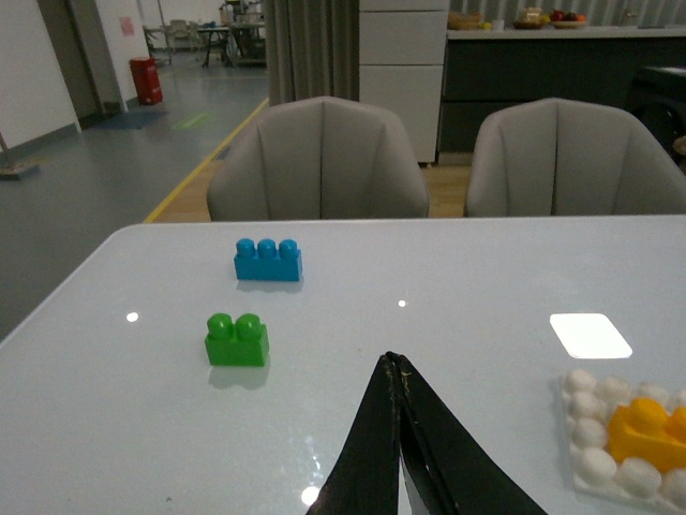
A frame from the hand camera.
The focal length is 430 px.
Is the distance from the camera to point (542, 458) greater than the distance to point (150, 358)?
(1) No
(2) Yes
1

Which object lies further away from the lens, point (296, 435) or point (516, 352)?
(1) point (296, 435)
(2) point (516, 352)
2

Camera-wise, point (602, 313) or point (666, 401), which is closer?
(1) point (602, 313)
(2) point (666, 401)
2

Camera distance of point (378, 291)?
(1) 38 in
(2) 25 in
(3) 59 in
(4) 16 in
2

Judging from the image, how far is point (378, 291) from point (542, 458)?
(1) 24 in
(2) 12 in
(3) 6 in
2

